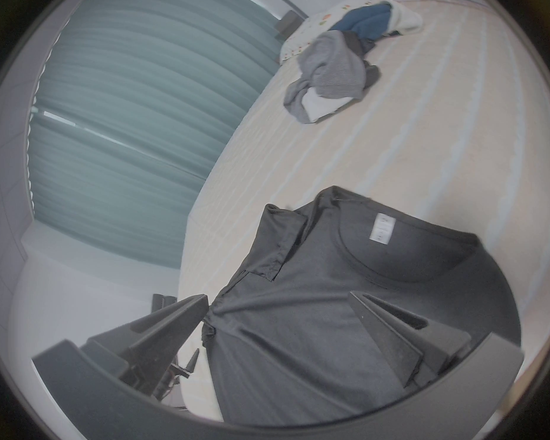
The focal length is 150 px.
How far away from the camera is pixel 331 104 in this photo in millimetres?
245

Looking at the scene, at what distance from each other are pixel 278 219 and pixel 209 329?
377 mm

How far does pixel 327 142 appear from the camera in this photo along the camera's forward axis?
0.840 ft

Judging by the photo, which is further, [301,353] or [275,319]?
[275,319]

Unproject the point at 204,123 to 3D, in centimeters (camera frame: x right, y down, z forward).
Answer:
(-62.8, -85.6, 114.9)

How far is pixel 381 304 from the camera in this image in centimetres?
6.5

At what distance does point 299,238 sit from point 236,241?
22.4 cm

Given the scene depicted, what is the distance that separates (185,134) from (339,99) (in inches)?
55.58

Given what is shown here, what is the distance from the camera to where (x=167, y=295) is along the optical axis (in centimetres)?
180.8

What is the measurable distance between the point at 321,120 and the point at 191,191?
5.179 ft

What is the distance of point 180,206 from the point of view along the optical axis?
1562 millimetres

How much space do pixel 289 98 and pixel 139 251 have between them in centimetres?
254.6

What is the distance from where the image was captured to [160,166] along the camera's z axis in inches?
48.21

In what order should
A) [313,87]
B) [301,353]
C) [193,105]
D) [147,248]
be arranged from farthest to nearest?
[147,248] → [193,105] → [313,87] → [301,353]

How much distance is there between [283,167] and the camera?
341 millimetres

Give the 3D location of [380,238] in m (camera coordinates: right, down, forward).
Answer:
(0.118, 0.021, 0.150)

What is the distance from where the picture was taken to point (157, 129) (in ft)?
3.33

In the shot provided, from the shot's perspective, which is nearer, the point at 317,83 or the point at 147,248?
the point at 317,83

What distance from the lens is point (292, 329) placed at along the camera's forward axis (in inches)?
7.52

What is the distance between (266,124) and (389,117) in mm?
479

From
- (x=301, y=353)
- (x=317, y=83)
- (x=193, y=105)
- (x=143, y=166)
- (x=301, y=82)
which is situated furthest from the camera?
(x=143, y=166)

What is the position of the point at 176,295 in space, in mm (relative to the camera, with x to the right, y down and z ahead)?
(-1492, 1144, 1912)

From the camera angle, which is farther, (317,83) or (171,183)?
(171,183)
